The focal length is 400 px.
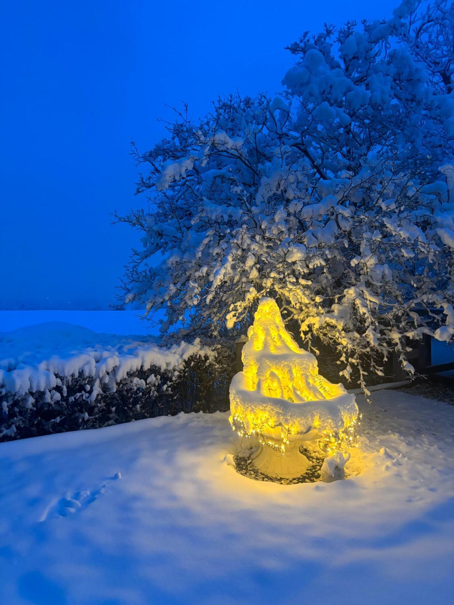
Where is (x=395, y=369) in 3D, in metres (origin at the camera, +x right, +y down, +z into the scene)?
(3.67, 1.46, 8.70)

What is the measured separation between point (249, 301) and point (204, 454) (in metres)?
2.26

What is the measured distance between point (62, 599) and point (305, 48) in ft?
34.5

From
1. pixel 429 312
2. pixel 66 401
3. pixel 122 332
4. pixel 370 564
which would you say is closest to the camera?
pixel 370 564

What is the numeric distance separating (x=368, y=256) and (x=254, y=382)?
2271 mm

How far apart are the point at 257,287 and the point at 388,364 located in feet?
13.9

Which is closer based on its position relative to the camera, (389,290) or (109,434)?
(109,434)

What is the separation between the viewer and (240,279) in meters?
5.97

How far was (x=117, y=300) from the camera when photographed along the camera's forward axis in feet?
25.5

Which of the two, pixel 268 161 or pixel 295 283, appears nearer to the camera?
pixel 295 283

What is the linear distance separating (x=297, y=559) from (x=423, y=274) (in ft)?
15.7

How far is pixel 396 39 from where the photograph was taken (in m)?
10.0

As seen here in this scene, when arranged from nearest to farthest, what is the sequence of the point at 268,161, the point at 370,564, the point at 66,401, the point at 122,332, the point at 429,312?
1. the point at 370,564
2. the point at 66,401
3. the point at 429,312
4. the point at 268,161
5. the point at 122,332

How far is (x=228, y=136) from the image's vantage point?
19.8 feet

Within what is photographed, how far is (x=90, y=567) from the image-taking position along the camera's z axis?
2596 mm

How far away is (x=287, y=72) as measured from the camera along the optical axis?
8203mm

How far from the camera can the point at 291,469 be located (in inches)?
163

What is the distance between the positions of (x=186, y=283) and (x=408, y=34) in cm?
859

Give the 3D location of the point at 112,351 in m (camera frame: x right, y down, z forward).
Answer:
(-1.53, 0.65, 5.29)

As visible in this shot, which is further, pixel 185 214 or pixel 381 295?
pixel 185 214

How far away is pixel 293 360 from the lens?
4109mm

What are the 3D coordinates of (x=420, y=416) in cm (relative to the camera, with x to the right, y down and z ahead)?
(299, 177, 614)

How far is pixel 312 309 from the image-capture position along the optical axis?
18.4ft
